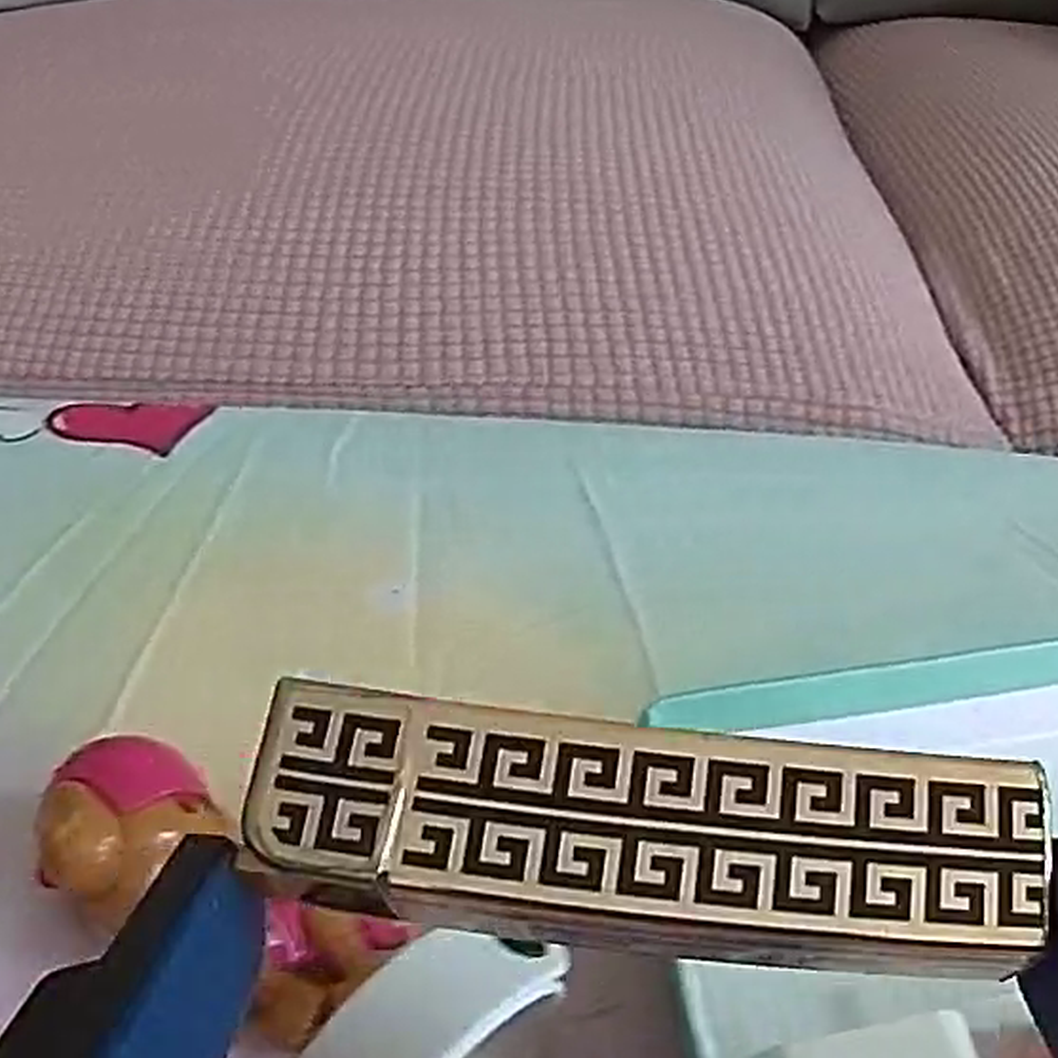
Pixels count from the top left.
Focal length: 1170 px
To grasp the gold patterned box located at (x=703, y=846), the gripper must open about 0.021 metres.
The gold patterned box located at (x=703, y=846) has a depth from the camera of 0.104 metres.
